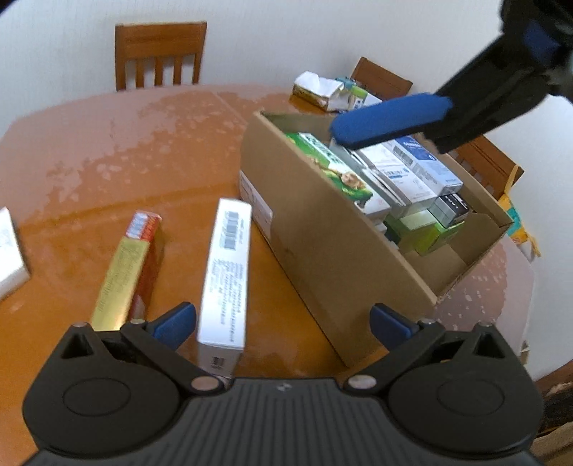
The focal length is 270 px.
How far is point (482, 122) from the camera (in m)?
0.087
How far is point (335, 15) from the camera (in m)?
1.011
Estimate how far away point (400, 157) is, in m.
0.319
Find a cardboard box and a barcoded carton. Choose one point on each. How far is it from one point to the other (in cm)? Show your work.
Cardboard box: pixel (221, 331), depth ≈ 13.5 cm
Barcoded carton: pixel (124, 298), depth ≈ 14.7 cm
Gap in the image plane ≈ 7.0 cm
Depth gap = 14.7 − 13.5 = 1.2 cm
Distance = √(gap in the image plane² + depth gap²) = √(7.0² + 1.2²) = 7.1 cm
